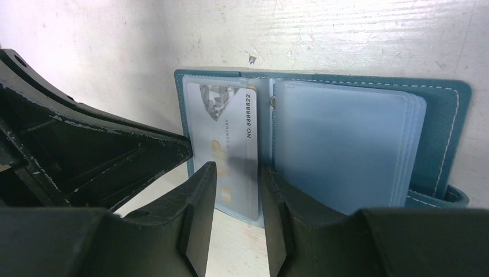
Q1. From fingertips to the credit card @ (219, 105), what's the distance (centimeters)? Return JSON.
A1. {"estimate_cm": 4.0}

